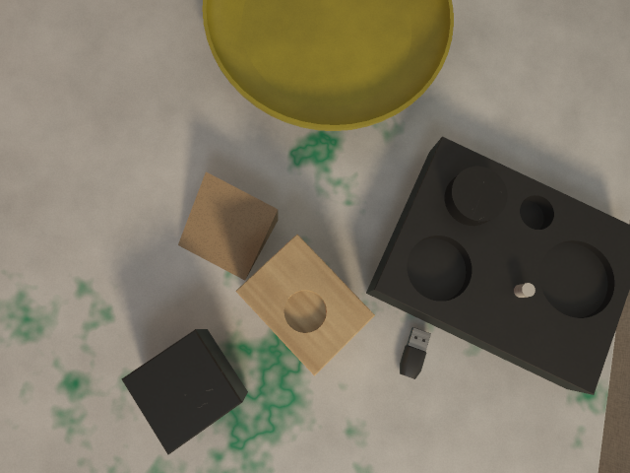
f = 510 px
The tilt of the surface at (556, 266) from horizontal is 0 degrees.
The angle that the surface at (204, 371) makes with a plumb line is 90 degrees.
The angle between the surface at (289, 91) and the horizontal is 1 degree.
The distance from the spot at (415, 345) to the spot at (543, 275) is 0.09 metres.
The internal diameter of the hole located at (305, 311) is 0.02 metres.
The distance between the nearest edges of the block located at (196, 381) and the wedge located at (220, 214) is 0.04 metres.
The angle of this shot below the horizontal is 79 degrees.
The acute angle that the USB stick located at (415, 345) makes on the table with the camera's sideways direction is 71 degrees.
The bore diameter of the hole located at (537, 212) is 0.02 metres.
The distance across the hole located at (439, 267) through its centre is 0.04 metres.
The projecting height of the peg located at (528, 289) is 0.01 metres.
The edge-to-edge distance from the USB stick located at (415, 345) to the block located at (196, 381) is 0.10 metres.
